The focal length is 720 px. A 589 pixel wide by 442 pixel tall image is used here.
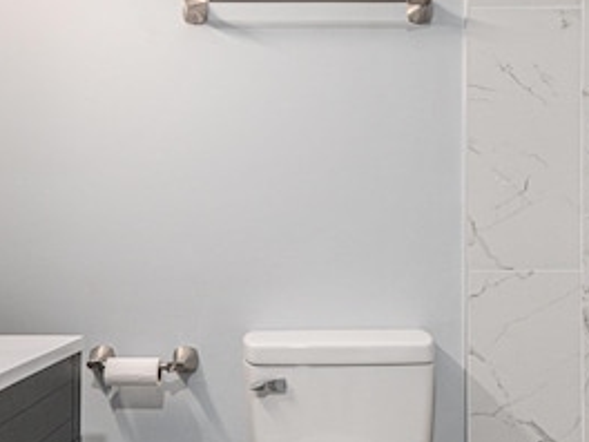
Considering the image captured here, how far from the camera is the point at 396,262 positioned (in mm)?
1713

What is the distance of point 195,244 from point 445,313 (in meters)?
0.62

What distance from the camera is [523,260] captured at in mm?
1692

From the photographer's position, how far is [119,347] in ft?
5.63

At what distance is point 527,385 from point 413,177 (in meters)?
0.56

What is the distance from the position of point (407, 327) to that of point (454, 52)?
66 cm

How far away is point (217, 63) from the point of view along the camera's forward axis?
1714mm

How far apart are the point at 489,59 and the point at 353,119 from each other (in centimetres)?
35

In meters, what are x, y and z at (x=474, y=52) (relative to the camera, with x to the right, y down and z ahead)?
(0.42, -0.39, 1.70)

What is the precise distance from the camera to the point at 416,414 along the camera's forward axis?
5.08 feet

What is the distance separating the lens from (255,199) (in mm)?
1716

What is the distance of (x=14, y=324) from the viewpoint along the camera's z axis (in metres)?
1.73

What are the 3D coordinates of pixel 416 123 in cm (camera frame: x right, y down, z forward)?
(29, -23, 172)

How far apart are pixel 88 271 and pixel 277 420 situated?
0.58 metres

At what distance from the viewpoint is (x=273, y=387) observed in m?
1.54

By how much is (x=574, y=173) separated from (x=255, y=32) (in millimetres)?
821

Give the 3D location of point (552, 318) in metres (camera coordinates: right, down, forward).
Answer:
(0.61, 0.23, 1.69)

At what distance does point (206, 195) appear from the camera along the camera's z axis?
1.72 metres
